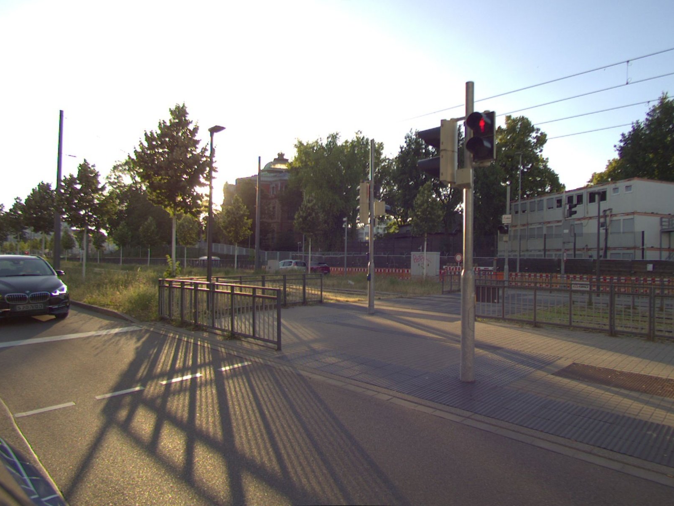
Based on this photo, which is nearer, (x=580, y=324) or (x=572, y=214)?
(x=580, y=324)

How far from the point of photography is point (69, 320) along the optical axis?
34.0 feet

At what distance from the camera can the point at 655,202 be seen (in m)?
34.4

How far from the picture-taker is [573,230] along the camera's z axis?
3982 cm

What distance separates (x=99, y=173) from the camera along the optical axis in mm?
20694

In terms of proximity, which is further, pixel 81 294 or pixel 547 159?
pixel 547 159

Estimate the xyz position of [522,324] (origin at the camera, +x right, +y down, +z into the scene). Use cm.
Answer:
(410, 153, 917)

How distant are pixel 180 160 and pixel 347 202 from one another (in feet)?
182

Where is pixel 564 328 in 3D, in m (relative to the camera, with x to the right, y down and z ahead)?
(4.65, 1.51, 8.46)

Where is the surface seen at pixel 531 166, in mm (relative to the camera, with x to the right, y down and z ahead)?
(26678, -11512, 56711)

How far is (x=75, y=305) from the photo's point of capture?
42.8ft

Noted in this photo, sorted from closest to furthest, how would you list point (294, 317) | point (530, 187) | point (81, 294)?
1. point (294, 317)
2. point (81, 294)
3. point (530, 187)

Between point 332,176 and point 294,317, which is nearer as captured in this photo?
point 294,317

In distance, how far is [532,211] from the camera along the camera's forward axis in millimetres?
44893

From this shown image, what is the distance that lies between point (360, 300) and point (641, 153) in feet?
136

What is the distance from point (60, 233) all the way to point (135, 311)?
18013 mm

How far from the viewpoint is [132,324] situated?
953cm

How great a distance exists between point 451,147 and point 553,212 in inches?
1668

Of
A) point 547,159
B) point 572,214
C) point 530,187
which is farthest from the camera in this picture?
point 547,159

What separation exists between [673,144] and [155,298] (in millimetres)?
48617

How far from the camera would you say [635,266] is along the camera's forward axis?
28.6 meters

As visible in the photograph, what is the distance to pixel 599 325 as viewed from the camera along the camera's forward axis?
962cm

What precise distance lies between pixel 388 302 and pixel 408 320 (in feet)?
16.6
